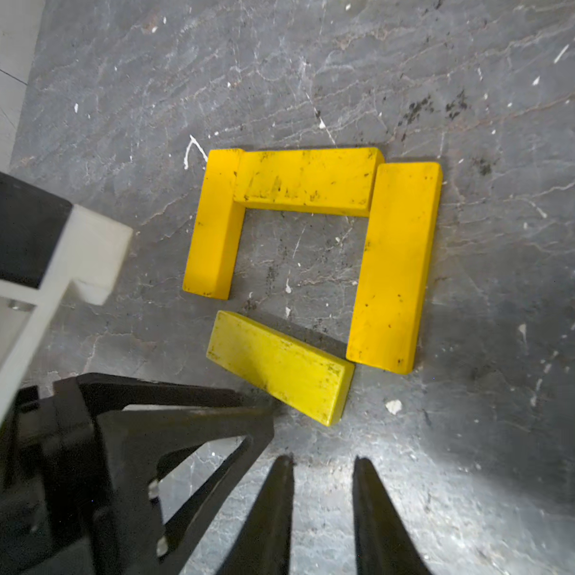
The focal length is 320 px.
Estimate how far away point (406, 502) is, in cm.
7.4
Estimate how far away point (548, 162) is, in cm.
13.6
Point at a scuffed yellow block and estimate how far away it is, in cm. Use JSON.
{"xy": [297, 180], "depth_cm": 17.7}
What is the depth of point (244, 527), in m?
0.068
